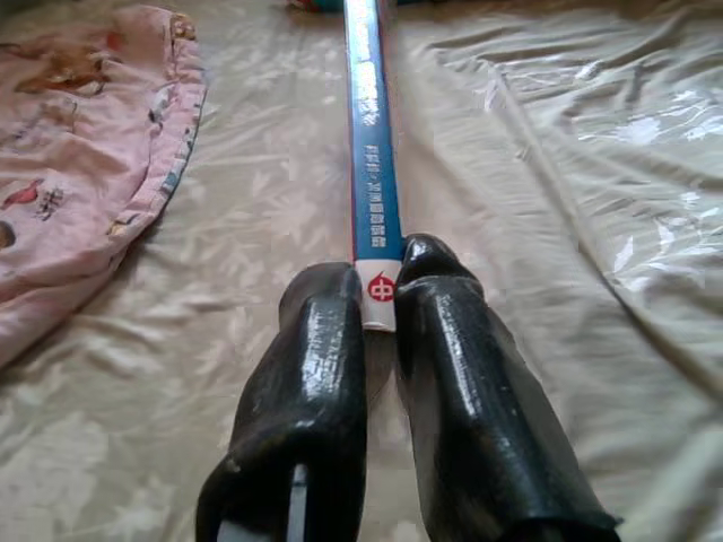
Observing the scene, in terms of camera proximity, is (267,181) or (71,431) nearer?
(71,431)

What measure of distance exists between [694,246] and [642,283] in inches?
2.81

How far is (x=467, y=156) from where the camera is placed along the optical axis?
57.7cm

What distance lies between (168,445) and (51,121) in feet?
2.129

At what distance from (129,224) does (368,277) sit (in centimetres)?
53.2

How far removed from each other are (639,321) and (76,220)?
648mm

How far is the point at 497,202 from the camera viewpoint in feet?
1.692

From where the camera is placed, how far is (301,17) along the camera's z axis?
91.8cm

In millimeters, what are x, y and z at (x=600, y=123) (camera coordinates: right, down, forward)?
(319, -190, 581)

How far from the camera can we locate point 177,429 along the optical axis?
40.3 cm

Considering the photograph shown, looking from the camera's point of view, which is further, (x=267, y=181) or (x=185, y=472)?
(x=267, y=181)

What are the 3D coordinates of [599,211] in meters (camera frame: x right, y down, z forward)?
(0.263, -0.062, 0.483)

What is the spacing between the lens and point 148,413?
0.418 meters

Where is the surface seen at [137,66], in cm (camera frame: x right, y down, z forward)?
(-41.7, -38.4, 84.7)

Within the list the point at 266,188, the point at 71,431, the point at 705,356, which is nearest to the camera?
the point at 705,356

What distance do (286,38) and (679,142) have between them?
69.0 centimetres

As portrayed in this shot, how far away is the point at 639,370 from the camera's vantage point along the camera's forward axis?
1.201ft

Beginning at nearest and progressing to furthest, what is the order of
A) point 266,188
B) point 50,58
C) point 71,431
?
point 71,431 < point 266,188 < point 50,58

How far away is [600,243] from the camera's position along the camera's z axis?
17.82 inches

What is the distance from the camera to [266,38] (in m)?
0.885

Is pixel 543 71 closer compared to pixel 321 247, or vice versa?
pixel 321 247

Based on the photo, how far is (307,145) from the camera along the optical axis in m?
0.651

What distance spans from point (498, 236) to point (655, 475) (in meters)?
0.254
